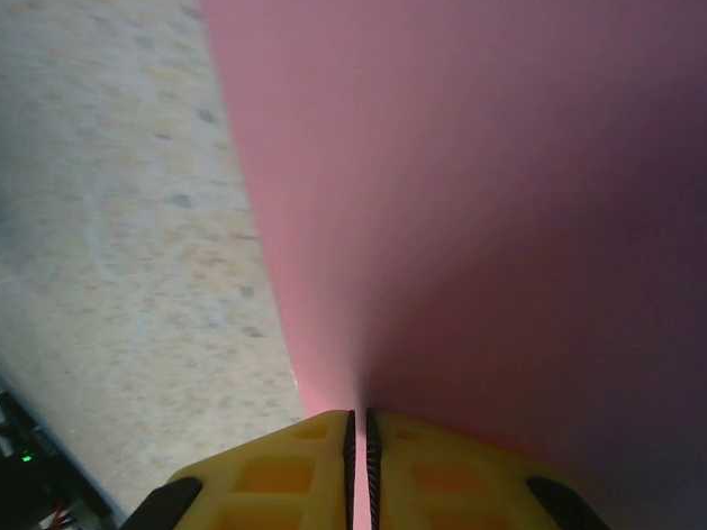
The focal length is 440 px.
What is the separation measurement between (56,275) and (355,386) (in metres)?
0.172

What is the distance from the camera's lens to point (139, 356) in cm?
17.3

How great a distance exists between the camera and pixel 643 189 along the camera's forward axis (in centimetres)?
5.2

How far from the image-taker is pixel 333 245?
0.284 feet

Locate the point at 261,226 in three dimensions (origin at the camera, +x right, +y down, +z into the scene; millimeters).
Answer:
(-20, -9, 97)

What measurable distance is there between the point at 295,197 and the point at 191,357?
0.083m

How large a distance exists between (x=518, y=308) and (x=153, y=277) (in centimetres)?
11.5

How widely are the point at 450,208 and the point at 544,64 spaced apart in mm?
23

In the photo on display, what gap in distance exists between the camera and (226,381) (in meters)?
0.135

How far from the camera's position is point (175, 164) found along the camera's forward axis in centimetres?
10.9

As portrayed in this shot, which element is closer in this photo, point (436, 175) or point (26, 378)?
point (436, 175)

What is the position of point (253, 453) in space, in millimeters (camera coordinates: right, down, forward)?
(-16, 30, 70)

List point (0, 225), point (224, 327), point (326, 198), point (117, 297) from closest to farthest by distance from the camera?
point (326, 198)
point (224, 327)
point (117, 297)
point (0, 225)

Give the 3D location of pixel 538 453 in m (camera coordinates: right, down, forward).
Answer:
(0.032, 0.032, 0.074)

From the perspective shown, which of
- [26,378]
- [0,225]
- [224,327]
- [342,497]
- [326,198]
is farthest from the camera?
[26,378]

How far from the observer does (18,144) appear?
6.66 inches

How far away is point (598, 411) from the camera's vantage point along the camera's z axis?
2.57 inches

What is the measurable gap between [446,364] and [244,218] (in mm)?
54

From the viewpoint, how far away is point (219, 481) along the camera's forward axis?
0.203 ft

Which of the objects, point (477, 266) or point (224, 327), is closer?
point (477, 266)

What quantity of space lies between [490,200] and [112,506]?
15.08 inches

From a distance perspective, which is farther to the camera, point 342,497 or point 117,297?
point 117,297

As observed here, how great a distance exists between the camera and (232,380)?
0.133 metres
